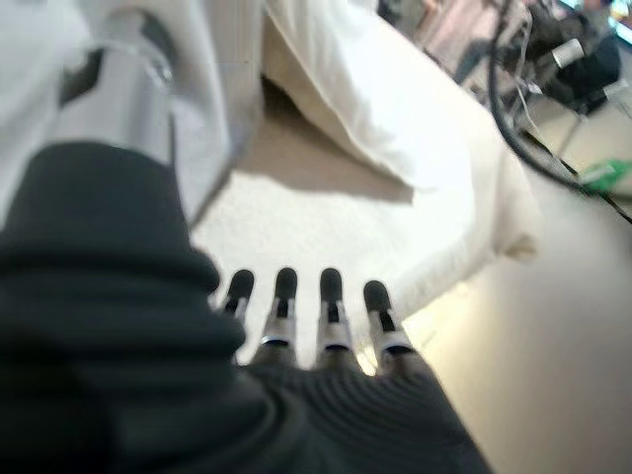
[request] Which one is less deep in the scene, the surface at (x=560, y=443) or the surface at (x=264, y=266)?
[reply] the surface at (x=264, y=266)
[request] Which is the more faraway one, the surface at (x=279, y=245) or the surface at (x=375, y=163)?
[reply] The surface at (x=375, y=163) is further away.
[request] The surface at (x=297, y=144) vs the surface at (x=506, y=199), which is nearer the lens?
[reply] The closer one is the surface at (x=297, y=144).
[request] Checking: how far is the surface at (x=350, y=169) from my camera right now? Roughly is fine.
[reply] Maybe 376 millimeters.
[request] How far is the surface at (x=560, y=443) from the surface at (x=506, y=199)? Roughly is fine.
[reply] About 651 millimeters, straight-line.
